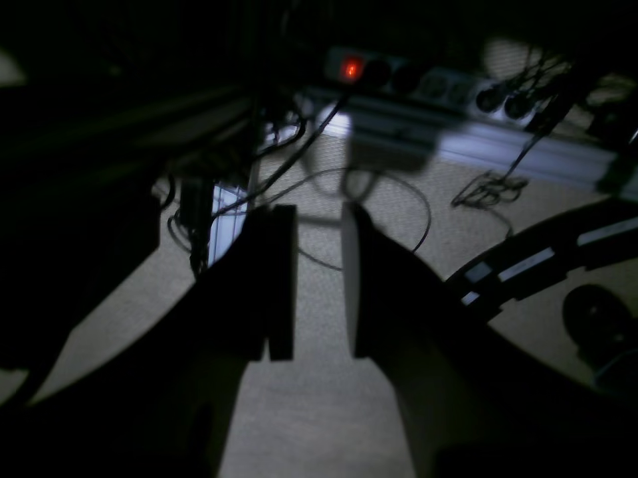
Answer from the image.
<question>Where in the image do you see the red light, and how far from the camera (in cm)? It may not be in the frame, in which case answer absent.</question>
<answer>(353,68), 36.8 cm</answer>
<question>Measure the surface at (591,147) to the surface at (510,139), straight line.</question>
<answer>8.4 cm</answer>
